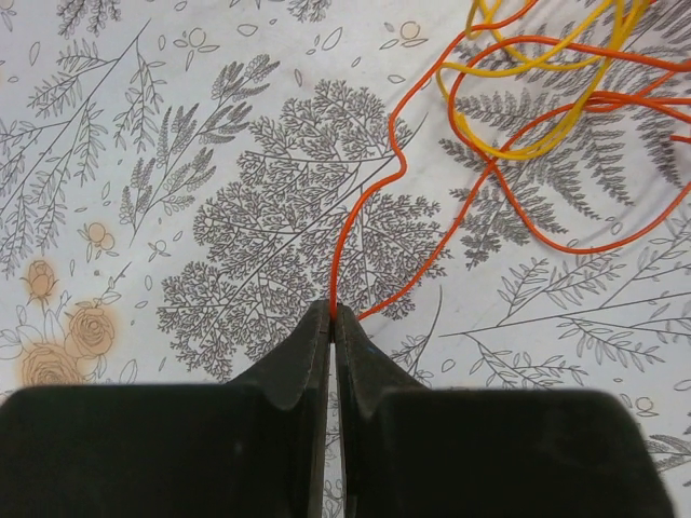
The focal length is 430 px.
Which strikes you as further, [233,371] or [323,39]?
[233,371]

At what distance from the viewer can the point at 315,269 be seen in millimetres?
191

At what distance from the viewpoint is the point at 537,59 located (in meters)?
0.161

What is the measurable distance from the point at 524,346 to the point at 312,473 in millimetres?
141

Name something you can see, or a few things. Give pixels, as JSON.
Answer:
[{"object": "red cable", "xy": [348, 222]}]

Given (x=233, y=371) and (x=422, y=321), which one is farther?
(x=233, y=371)

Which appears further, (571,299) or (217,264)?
(217,264)

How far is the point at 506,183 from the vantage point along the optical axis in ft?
0.558

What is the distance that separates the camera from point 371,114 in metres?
0.178

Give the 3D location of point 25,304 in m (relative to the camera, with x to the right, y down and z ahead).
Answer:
(-0.169, 0.023, 0.227)

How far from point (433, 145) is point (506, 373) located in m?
0.101

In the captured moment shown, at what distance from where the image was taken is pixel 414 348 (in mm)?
186

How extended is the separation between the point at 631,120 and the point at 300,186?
13.2 centimetres

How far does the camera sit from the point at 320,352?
9.8 cm

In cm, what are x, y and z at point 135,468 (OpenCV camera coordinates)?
(-1.4, 1.5, 3.0)

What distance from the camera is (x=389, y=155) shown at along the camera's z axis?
0.178 metres

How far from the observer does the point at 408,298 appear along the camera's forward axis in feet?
0.604

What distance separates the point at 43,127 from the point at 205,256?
0.108 meters
